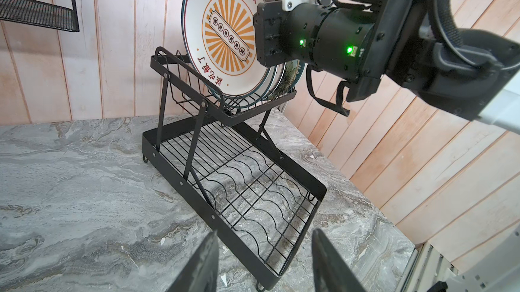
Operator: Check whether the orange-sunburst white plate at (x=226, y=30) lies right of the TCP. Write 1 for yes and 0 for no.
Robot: 0
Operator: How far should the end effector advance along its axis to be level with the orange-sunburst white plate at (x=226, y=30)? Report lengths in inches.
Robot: 12.8 inches
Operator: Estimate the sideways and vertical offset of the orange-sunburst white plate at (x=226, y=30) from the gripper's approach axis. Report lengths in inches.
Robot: 2.5 inches left and 2.9 inches up
